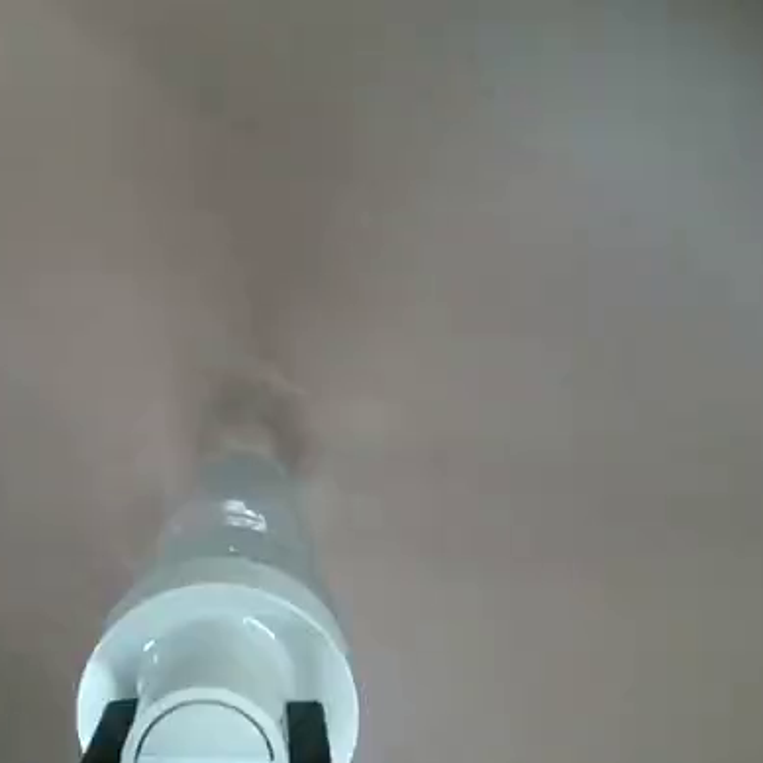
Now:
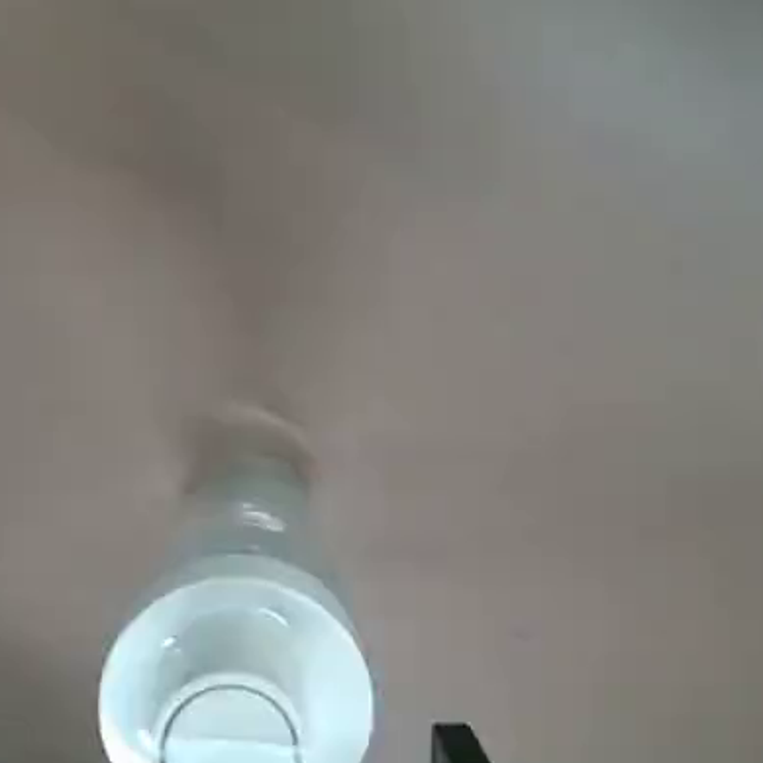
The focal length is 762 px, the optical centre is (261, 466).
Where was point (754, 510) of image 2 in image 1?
[761, 613]
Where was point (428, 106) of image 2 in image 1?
[488, 206]
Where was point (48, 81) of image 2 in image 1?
[127, 152]
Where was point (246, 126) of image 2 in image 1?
[312, 211]
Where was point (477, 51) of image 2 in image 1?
[541, 157]
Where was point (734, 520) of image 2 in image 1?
[741, 620]
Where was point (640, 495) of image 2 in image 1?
[653, 589]
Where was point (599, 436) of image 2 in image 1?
[620, 531]
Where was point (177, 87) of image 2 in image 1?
[250, 168]
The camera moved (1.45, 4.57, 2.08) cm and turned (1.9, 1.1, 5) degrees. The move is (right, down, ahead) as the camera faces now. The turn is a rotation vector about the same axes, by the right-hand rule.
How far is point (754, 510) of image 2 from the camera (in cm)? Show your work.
In image 1: (761, 613)
Lens distortion: small
Without the rotation = (761, 613) rotated by (-1.9, -1.1, -5) degrees = (755, 594)
Disparity in y = 594 - 510 = 84 px
Pixels from centre = 594 - 466 = 128 px
Depth = (focal length * move down - pixels from centre * move ahead) / disparity = (762 * 4.57 - 128 * 2.08) / 84 = (3482.34 - 266.24) / 84 = 3216.1 / 84 = 38.3 cm
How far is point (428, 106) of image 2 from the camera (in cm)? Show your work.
In image 1: (488, 206)
Lens distortion: small
Without the rotation = (488, 206) rotated by (-1.9, -1.1, -5) degrees = (448, 217)
Disparity in y = 217 - 106 = 111 px
Pixels from centre = 217 - 466 = -249 px
Depth = (focal length * move down - pixels from centre * move ahead) / disparity = (762 * 4.57 - (-249) * 2.08) / 111 = (3482.34 - (-517.92)) / 111 = 4000.26 / 111 = 36.0 cm
